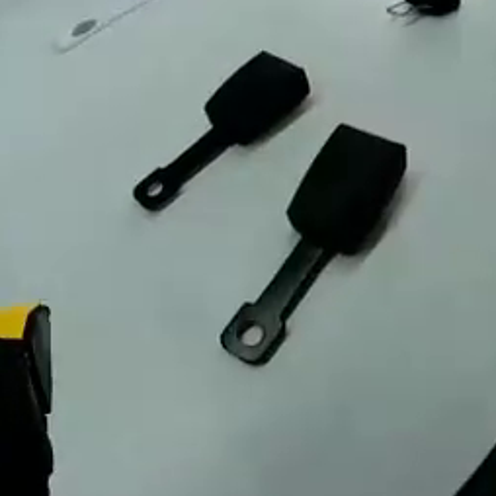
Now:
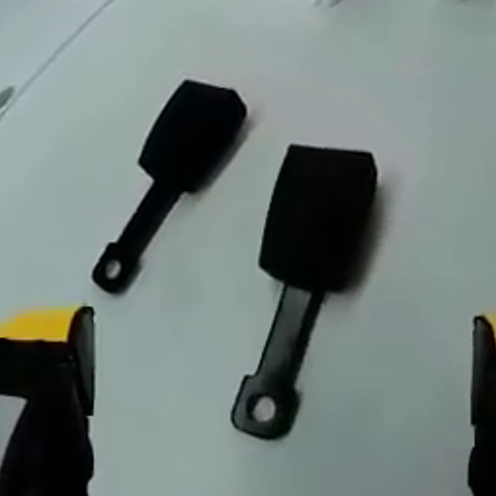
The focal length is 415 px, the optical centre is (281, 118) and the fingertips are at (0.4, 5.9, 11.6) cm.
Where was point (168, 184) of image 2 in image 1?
[224, 132]
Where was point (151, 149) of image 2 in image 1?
[217, 100]
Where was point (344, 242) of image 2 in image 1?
[363, 214]
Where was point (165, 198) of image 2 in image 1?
[218, 143]
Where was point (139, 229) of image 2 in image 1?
[188, 163]
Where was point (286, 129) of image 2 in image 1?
[339, 111]
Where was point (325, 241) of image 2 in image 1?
[347, 209]
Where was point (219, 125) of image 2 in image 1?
[283, 96]
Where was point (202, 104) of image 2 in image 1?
[272, 74]
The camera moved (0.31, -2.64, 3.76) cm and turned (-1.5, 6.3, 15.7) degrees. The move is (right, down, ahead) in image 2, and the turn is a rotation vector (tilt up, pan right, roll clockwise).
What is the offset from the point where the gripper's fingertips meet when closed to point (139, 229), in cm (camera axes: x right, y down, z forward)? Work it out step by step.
Match in image 1: (188, 163)
Lens distortion: too large to triangulate
Depth ≈ 25.0 cm
Right of the camera ≈ -9.2 cm
Down from the camera ≈ 7.2 cm
Offset = (right, down, depth) - fingertips = (-9.2, 7.2, 25.0) - (0.4, 5.9, 11.6) = (-9.6, 1.3, 13.4) cm
Would closing now pinch that exact spot? no
